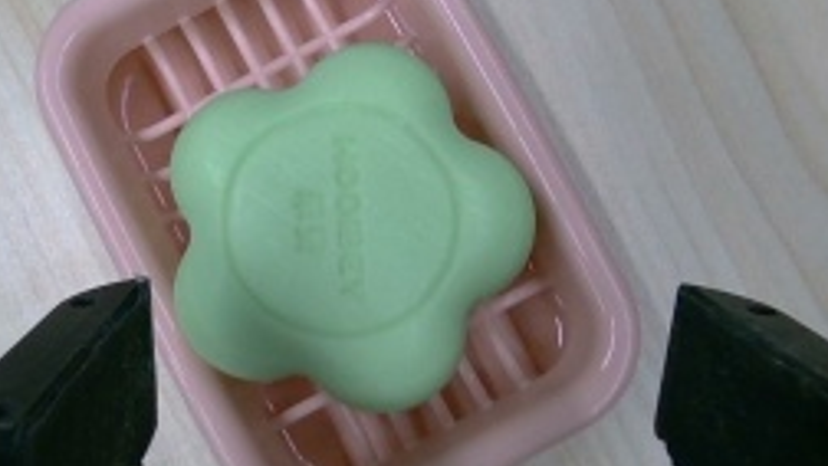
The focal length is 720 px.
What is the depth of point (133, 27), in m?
0.14
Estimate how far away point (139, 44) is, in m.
0.15
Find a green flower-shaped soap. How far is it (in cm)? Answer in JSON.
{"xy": [359, 214], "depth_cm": 11.7}
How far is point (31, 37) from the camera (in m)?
0.18
